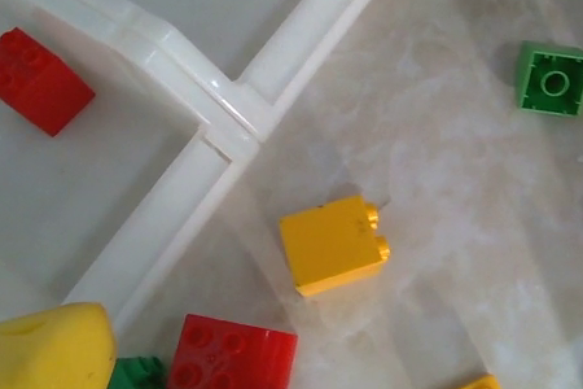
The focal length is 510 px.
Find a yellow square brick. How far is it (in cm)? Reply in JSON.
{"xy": [333, 244], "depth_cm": 21.9}
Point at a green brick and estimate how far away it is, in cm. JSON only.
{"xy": [555, 77], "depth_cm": 26.3}
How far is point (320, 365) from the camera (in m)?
0.229
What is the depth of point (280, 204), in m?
0.258
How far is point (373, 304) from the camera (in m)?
0.239
